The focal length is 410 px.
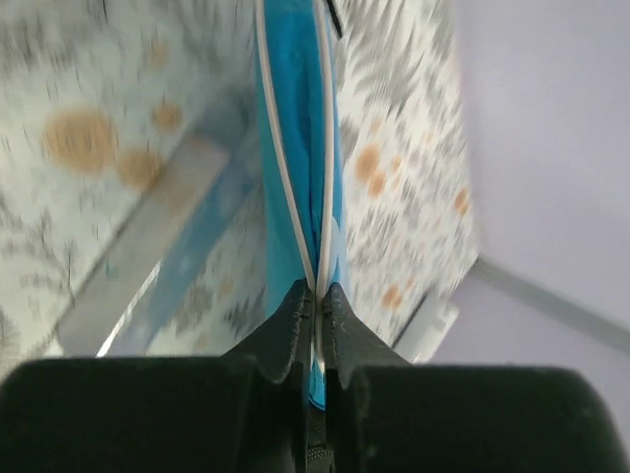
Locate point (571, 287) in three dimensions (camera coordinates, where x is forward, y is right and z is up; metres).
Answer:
(0.755, 0.485, -0.097)

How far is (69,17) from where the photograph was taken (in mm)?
213

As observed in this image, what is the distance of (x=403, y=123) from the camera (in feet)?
1.53

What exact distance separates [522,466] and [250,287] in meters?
0.38

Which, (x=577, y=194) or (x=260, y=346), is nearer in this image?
(x=260, y=346)

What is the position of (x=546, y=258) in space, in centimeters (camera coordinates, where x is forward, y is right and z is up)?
(73.6, 42.5, -4.0)

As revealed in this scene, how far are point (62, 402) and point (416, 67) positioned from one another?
472 millimetres

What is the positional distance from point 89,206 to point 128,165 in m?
0.04

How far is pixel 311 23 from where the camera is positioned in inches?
5.97

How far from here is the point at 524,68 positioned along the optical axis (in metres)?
0.45

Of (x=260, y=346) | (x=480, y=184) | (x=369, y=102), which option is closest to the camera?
(x=260, y=346)

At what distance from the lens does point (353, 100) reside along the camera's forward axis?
39.1 centimetres

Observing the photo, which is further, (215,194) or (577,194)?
(577,194)

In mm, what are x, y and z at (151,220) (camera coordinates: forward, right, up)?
(273, -109, 10)

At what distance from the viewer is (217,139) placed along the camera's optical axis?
12.03 inches

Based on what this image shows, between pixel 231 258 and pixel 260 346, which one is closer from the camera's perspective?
pixel 260 346

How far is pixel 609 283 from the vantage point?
2.186ft

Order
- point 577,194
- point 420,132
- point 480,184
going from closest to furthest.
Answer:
point 420,132 → point 577,194 → point 480,184

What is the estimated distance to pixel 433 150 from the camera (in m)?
0.55

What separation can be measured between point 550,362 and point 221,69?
0.81 meters

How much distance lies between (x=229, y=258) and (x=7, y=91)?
0.20 metres

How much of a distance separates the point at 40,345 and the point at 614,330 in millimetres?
901

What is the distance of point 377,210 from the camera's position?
50.6cm
